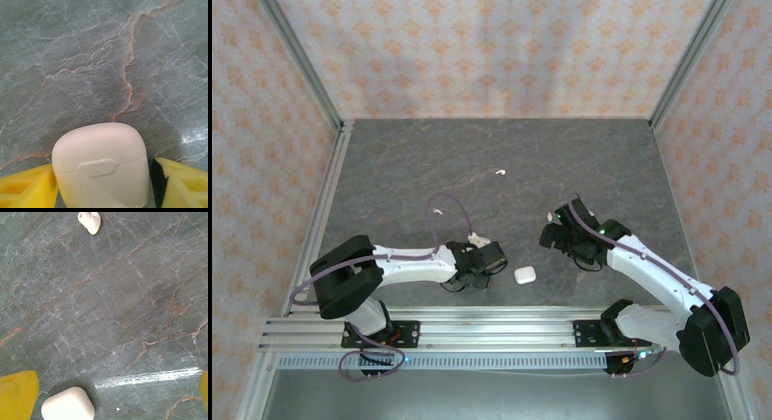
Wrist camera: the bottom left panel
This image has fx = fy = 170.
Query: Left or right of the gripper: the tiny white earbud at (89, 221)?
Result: left
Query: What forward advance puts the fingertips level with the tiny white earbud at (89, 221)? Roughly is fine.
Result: about 11 cm
